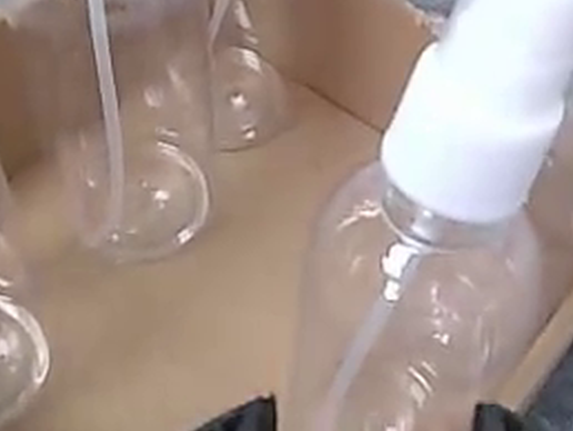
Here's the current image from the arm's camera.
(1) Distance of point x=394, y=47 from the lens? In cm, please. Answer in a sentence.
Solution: The range from the camera to point x=394, y=47 is 27.1 centimeters.
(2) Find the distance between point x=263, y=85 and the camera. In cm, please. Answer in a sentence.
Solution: The z-distance from the camera to point x=263, y=85 is 28.5 centimeters.
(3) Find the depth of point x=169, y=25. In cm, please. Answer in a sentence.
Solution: The camera depth at point x=169, y=25 is 21.5 centimeters.
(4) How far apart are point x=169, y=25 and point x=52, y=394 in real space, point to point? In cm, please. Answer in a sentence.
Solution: Measured point to point, point x=169, y=25 and point x=52, y=394 are 9.2 centimeters apart.
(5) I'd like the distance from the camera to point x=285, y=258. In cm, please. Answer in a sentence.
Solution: The camera's distance to point x=285, y=258 comes out to 26.3 centimeters.
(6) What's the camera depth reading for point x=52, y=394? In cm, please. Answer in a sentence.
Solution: Point x=52, y=394 has a depth from the camera of 24.3 centimeters.
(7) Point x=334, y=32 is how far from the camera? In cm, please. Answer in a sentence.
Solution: In camera coordinates, point x=334, y=32 has a depth of 27.3 centimeters.
